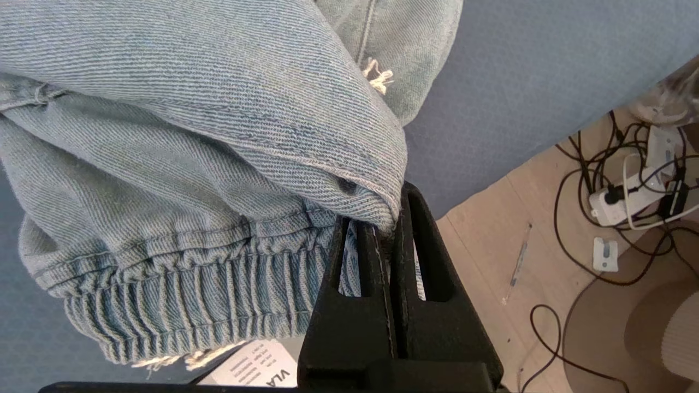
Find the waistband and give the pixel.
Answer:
(180,305)

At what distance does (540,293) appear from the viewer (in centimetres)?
94.9

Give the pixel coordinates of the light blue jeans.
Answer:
(180, 136)

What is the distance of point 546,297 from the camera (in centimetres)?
95.0

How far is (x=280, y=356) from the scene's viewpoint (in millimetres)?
375

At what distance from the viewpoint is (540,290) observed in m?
0.951
